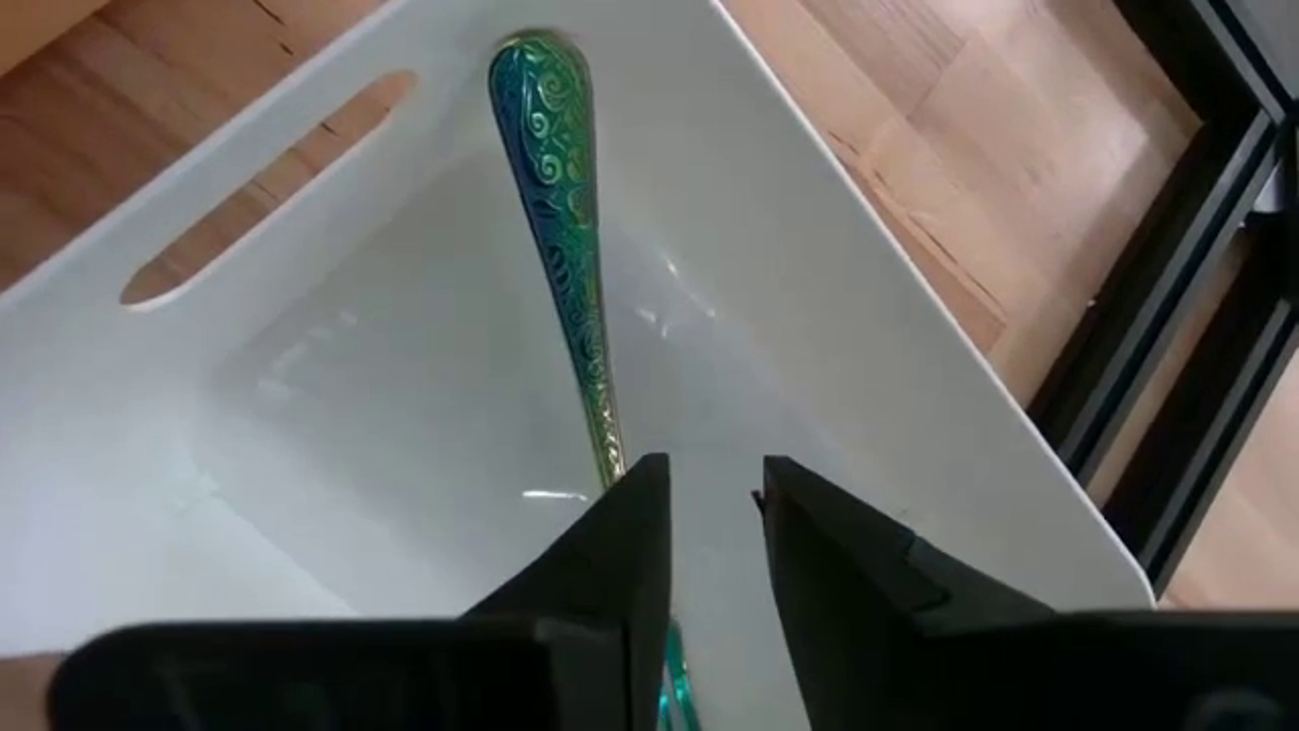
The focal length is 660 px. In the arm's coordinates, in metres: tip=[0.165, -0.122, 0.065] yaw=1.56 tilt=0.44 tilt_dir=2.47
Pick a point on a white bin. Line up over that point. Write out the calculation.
White bin: at (295, 449)
Spot straight below the gripper: (632, 430)
Offset right in the image ≈ -0.083 m
Offset up in the image ≈ -0.003 m
Image right, in the arm's axes = (cos(yaw), sin(yaw)) = (cos(1.56), sin(1.56)) = (0.011, 1.000)
Image up, in the arm's axes = (-sin(yaw), cos(yaw)) = (-1.000, 0.011)
Move = offset right × image right + offset up × image up = -0.083 × (0.011, 1.000) + (-0.003) × (-1.000, 0.011) = (0.002, -0.083) m
New position = tip + move = (0.165, -0.122) + (0.002, -0.083) = (0.167, -0.205) m
Distance to move = √(0.002² + (-0.083)²) = 0.083 m
Lined up to begin with (within 0.02 m)? 0.083 ≥ 0.02, so no
